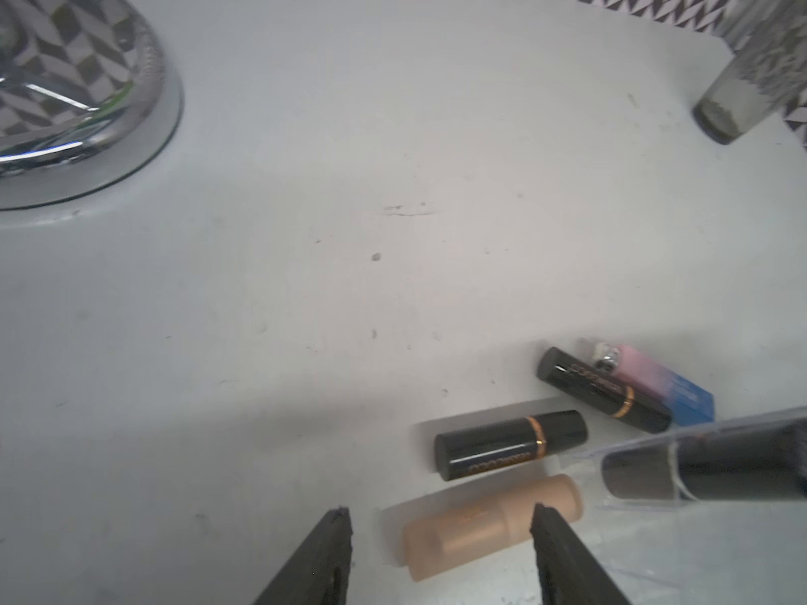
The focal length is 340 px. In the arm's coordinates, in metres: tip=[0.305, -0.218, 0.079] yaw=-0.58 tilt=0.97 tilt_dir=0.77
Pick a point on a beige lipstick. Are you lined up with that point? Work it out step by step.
Beige lipstick: pixel (470, 528)
Spot straight below the gripper: (383, 513)
Offset right in the picture: about 0.035 m
Offset up in the picture: about -0.004 m
Picture right, in the arm's axes = (cos(yaw), sin(yaw)) = (cos(-0.58), sin(-0.58)) = (0.836, -0.548)
Picture up, in the arm's axes = (-sin(yaw), cos(yaw)) = (0.548, 0.836)
Move = offset right * picture right + offset up * picture up = 0.035 * (0.836, -0.548) + (-0.004) * (0.548, 0.836) = (0.027, -0.023) m
Goal = tip + move = (0.305, -0.218) + (0.027, -0.023) = (0.332, -0.241) m
Length of the move = sqrt(0.027^2 + (-0.023)^2) = 0.035 m
Lined up (within 0.02 m)? 0.035 >= 0.02, so no
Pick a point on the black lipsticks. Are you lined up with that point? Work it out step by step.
Black lipsticks: pixel (511, 447)
Spot straight below the gripper: (383, 513)
Offset right in the picture: about 0.058 m
Offset up in the picture: about 0.027 m
Picture right, in the arm's axes = (cos(yaw), sin(yaw)) = (cos(-0.58), sin(-0.58)) = (0.836, -0.548)
Picture up, in the arm's axes = (-sin(yaw), cos(yaw)) = (0.548, 0.836)
Move = offset right * picture right + offset up * picture up = 0.058 * (0.836, -0.548) + 0.027 * (0.548, 0.836) = (0.063, -0.009) m
Goal = tip + move = (0.305, -0.218) + (0.063, -0.009) = (0.368, -0.227) m
Length of the move = sqrt(0.063^2 + (-0.009)^2) = 0.064 m
Lined up (within 0.02 m)? 0.064 >= 0.02, so no
